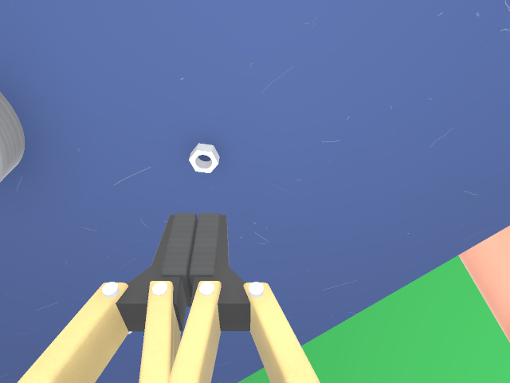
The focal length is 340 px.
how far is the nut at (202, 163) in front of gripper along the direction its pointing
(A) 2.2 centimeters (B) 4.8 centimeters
B
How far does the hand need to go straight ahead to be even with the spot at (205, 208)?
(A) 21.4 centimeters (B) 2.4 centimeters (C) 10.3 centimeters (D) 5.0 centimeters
D
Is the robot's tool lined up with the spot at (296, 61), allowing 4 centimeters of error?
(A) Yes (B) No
B
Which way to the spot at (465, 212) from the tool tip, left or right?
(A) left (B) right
B
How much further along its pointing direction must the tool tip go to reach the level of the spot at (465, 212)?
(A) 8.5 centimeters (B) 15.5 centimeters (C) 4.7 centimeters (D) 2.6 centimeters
C
